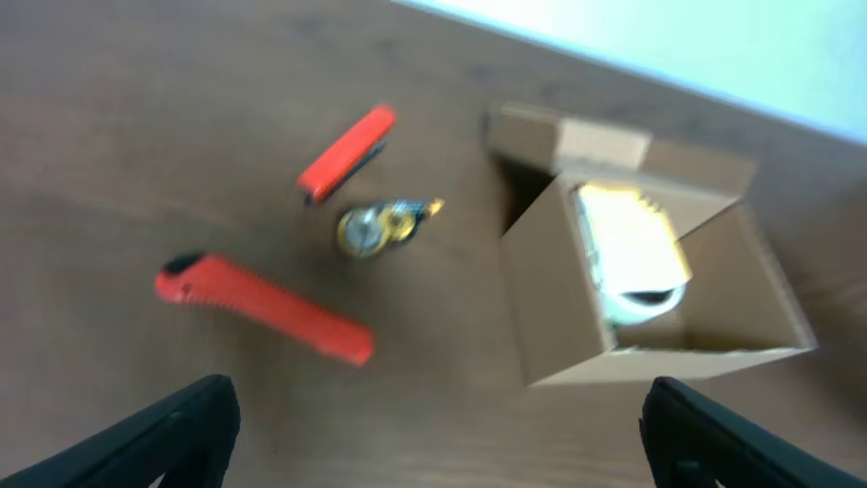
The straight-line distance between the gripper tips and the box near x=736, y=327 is 380 mm.
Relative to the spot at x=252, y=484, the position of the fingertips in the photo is higher.
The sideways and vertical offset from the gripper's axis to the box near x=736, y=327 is 256 mm to the right and 155 mm down.
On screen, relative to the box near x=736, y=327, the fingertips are lower.
